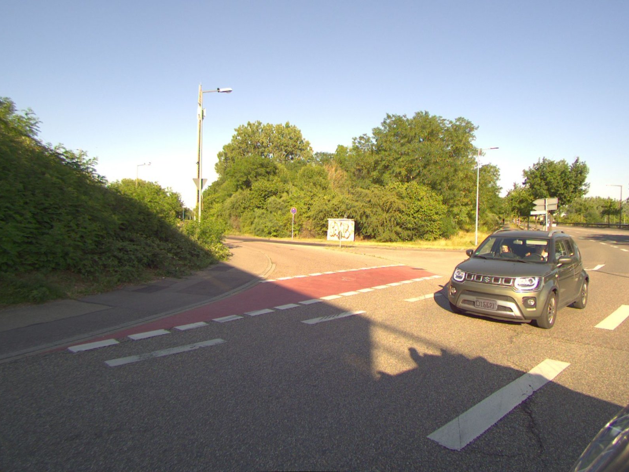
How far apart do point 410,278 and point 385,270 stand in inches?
78.7

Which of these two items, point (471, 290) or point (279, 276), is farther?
point (279, 276)

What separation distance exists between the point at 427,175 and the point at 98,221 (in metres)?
39.0

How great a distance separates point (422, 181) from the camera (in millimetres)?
43686

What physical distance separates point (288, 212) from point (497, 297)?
3564 cm

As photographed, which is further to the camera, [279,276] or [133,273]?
[279,276]

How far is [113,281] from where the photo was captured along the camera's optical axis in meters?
8.43

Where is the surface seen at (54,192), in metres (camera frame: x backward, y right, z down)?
(-9.03, -6.13, -0.99)

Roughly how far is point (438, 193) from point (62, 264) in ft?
129

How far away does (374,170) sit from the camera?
167 ft

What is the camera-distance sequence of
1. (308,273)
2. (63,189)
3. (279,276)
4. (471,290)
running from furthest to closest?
(308,273) > (279,276) > (63,189) > (471,290)

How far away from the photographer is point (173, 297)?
8129mm

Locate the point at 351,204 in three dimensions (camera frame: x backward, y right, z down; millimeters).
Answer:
(-36471, 3473, -2844)

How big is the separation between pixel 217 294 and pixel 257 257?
7639 mm

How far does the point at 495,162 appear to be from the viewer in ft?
160

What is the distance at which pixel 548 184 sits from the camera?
1414 inches

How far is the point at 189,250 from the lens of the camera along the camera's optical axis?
13.2 meters

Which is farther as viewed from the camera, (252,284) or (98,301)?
(252,284)

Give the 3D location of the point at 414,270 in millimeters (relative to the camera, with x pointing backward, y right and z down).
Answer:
(-13987, 3535, 1180)

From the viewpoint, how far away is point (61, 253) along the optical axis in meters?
7.73

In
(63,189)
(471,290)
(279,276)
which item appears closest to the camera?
(471,290)

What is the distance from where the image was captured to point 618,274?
1382 cm

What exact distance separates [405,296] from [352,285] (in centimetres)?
181
